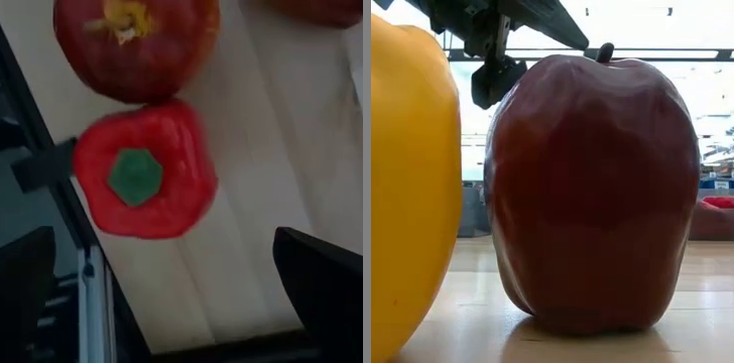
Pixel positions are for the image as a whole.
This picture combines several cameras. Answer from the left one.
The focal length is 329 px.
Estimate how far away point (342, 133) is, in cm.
19.6
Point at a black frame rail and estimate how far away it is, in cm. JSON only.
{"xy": [48, 166], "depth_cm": 24.1}
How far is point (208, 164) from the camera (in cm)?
15.3
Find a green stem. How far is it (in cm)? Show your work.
Position in the image: (144, 181)
Opposite edges: (114, 192), (155, 158)
Size in pixels = sqrt((155 - 114)^2 + (192 - 158)^2) = 53 px
Real size: about 2.4 cm
Distance = focal length * real size / size in pixels = 329 * 2.4 / 53 = 14.9 cm
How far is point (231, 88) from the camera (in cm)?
20.4
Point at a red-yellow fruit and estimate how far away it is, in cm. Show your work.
Position in the image: (136, 41)
Opposite edges: (63, 52), (209, 52)
Size in pixels = 209 - 63 = 146 px
Real size: about 6.3 cm
Distance = focal length * real size / size in pixels = 329 * 6.3 / 146 = 14.2 cm
